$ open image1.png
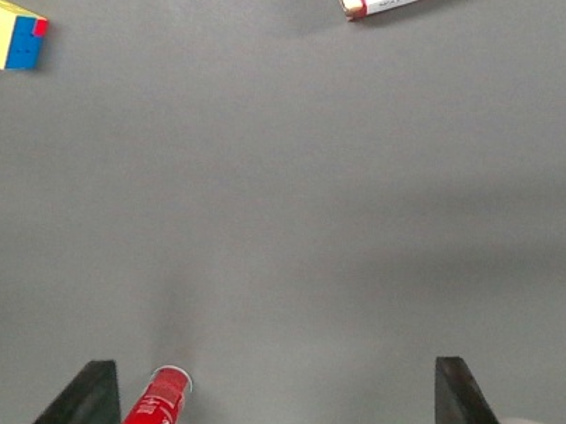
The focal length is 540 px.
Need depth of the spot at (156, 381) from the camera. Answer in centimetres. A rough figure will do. 60 cm
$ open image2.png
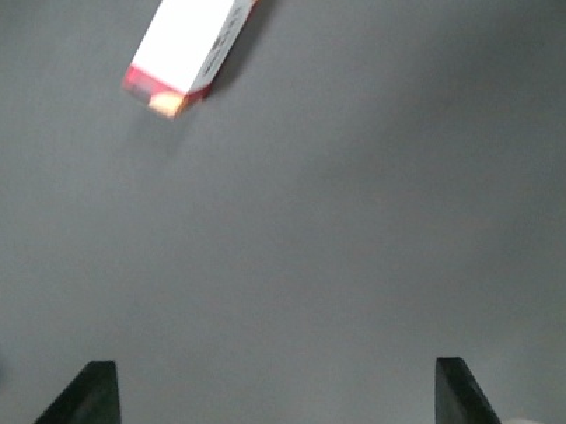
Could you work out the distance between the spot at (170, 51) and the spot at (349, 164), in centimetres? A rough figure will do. 18 cm
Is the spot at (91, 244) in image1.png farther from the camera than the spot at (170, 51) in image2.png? Yes
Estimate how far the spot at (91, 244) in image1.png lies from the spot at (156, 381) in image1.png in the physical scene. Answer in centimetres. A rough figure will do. 17 cm
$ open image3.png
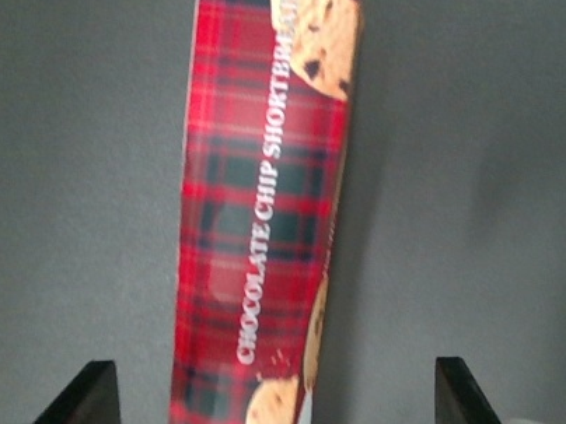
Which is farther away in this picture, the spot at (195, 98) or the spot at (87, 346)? The spot at (87, 346)
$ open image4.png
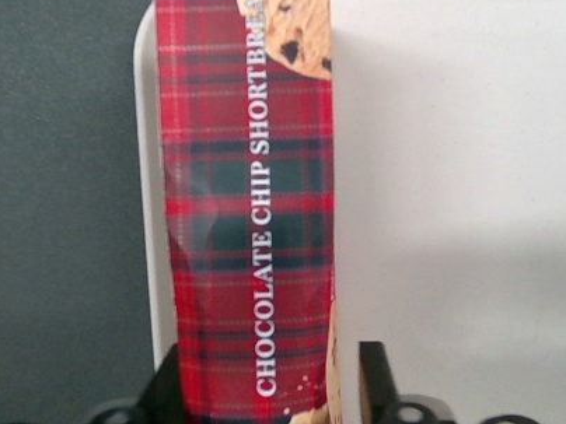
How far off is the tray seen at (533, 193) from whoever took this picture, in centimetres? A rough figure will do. 20 cm
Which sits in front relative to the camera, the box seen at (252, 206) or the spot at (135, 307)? The box seen at (252, 206)
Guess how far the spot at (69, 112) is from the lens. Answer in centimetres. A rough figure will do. 20 cm
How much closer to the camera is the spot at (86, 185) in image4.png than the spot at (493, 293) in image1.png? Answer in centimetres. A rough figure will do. 39 cm
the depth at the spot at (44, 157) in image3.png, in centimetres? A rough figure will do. 23 cm
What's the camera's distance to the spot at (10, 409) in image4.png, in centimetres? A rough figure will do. 22 cm
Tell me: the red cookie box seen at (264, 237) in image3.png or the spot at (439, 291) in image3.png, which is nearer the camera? The red cookie box seen at (264, 237) in image3.png
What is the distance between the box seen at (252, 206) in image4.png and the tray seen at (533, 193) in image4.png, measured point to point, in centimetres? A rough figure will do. 14 cm
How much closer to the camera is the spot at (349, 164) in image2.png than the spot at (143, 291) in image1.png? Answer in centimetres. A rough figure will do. 17 cm
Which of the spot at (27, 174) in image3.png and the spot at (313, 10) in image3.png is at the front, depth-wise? The spot at (313, 10) in image3.png
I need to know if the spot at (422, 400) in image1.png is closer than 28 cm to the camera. No
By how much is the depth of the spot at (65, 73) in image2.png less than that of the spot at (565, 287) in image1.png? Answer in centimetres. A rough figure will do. 15 cm
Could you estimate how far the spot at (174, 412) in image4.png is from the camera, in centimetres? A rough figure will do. 13 cm
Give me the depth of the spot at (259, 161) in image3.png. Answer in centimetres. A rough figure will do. 14 cm
